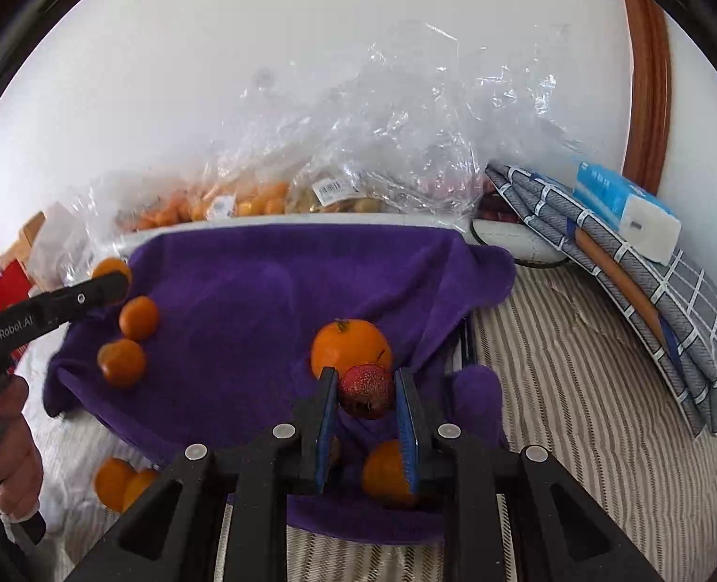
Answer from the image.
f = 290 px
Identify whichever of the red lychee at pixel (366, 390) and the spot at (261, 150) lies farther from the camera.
The spot at (261, 150)
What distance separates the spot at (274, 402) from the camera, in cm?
~15.7 centimetres
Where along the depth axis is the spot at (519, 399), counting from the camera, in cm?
~14.7 centimetres
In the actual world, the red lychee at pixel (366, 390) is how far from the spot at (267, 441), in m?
~0.048 metres
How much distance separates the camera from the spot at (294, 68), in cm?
~30.4 centimetres
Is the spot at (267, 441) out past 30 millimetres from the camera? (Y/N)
Y
